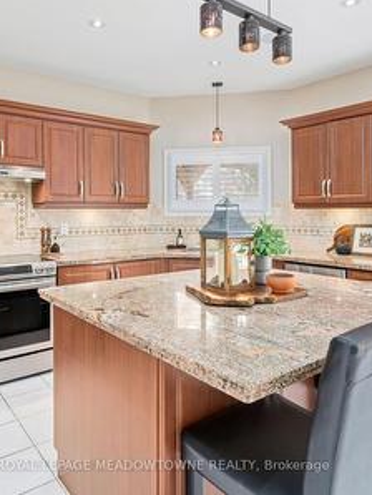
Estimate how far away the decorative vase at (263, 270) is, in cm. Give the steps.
Edges: (263, 255), (262, 285)
Real size ≈ 14.4 cm
Size in pixels = √((263 - 262)² + (285 - 255)²) = 30 px
Focal length ≈ 390 px
Depth = focal length · real size / size in pixels = 390 · 14.4 / 30 = 187.2 cm
